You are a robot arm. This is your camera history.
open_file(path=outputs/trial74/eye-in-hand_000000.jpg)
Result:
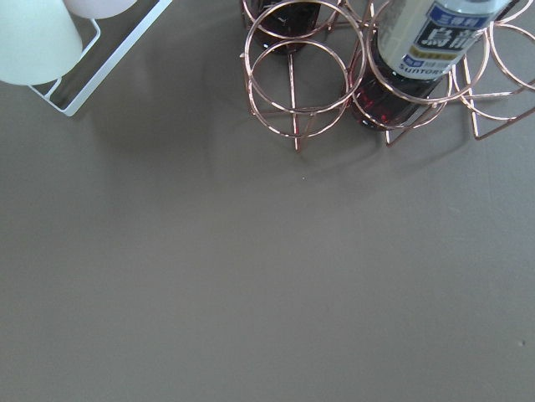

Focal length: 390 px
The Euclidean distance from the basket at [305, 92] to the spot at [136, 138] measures 18 cm.
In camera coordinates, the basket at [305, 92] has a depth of 39 cm.
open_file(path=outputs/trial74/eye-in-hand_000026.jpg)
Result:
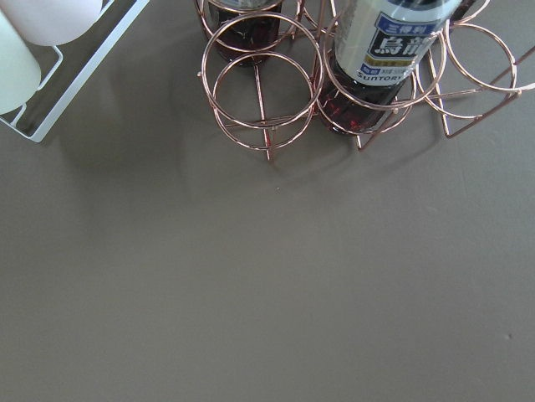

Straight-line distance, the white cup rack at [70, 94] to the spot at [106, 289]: 20 cm.
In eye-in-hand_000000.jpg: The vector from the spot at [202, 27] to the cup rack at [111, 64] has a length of 10 cm.
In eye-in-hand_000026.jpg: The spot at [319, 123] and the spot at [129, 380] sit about 30 cm from each other.
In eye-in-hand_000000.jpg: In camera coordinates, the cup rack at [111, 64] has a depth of 40 cm.
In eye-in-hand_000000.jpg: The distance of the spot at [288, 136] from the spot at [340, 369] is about 22 cm.
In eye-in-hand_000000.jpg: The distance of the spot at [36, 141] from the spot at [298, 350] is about 33 cm.
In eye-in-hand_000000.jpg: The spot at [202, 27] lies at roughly 40 cm from the camera.
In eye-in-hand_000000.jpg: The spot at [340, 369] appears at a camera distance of 36 cm.
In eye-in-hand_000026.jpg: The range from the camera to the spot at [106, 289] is 37 cm.
